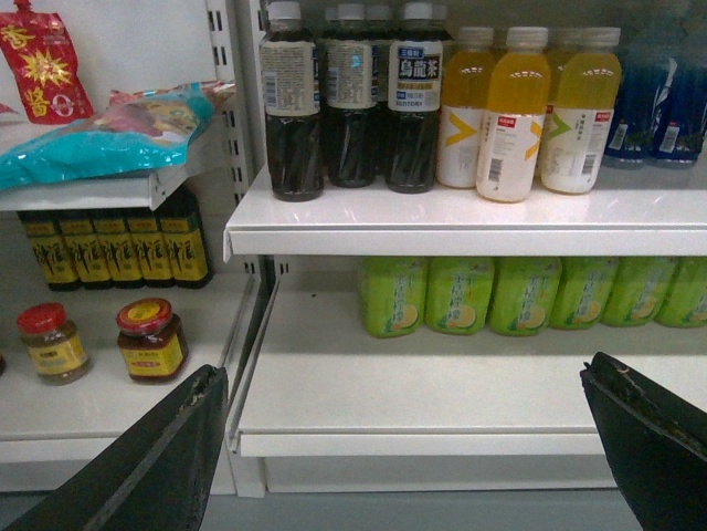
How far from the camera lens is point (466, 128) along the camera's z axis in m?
0.54

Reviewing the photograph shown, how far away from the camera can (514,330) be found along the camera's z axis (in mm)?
721

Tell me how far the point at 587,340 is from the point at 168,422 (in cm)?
76.9

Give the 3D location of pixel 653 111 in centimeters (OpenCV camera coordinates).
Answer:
(42.4, -23.2, 63.4)

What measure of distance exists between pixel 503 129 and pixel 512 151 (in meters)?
0.03

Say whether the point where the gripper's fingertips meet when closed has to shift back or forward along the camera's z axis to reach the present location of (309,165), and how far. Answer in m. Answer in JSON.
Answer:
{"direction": "forward", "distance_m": 0.433}

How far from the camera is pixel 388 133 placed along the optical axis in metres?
0.56

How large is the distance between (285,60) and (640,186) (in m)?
0.49

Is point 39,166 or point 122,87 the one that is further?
point 122,87

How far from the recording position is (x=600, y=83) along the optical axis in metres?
0.51

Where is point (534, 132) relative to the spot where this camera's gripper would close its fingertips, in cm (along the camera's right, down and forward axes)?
(18.7, -18.0, 39.7)

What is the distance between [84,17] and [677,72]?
2.883ft

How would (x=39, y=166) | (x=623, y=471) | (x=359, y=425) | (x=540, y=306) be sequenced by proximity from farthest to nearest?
(x=540, y=306)
(x=359, y=425)
(x=39, y=166)
(x=623, y=471)

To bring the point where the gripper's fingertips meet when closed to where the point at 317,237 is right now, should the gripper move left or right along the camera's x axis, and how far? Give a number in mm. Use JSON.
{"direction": "left", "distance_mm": 55}

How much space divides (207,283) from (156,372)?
0.28 m

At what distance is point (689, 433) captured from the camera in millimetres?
74

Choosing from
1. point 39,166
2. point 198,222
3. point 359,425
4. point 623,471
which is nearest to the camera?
point 623,471

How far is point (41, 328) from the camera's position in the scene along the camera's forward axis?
59.7 cm

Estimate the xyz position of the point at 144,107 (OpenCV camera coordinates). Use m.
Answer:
(-0.258, -0.198, 0.534)

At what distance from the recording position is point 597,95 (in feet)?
1.67

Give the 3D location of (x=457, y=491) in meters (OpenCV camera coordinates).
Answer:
(0.155, 0.345, 0.694)

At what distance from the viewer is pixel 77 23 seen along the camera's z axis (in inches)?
27.19

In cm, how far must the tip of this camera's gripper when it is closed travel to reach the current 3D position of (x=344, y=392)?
55.5

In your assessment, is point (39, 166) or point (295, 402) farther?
point (295, 402)

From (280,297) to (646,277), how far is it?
24.61 inches

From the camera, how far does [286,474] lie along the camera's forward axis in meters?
0.67

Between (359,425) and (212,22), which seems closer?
(359,425)
